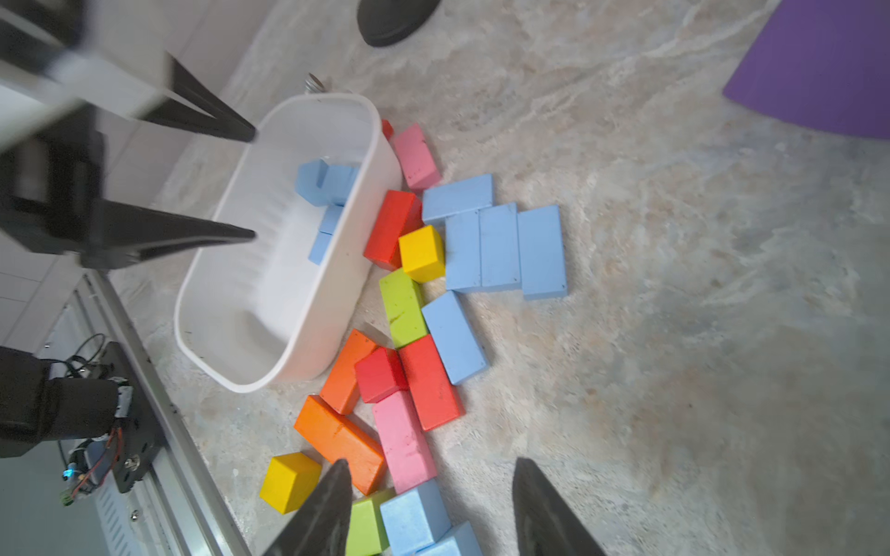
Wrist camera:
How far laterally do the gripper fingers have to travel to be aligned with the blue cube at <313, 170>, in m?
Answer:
Probably 0.123 m left.
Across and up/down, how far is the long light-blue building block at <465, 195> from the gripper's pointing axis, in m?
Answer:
Move the gripper 0.026 m right and 0.040 m up.
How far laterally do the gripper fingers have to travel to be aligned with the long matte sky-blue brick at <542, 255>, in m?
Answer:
Probably 0.078 m right.
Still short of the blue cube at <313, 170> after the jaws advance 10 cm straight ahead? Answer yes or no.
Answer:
Yes
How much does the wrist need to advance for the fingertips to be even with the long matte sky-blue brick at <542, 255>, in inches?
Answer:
I'd say 5.9 in.
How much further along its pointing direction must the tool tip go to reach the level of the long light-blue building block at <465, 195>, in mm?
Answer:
Around 206 mm to go.
